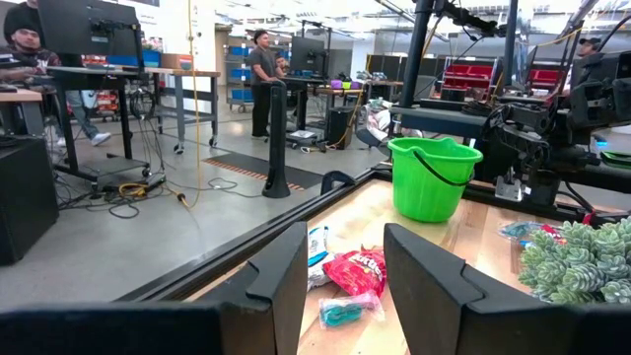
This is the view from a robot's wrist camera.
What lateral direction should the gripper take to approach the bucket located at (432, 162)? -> Right
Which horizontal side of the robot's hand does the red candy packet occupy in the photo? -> Right
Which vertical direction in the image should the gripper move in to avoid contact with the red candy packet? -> Up
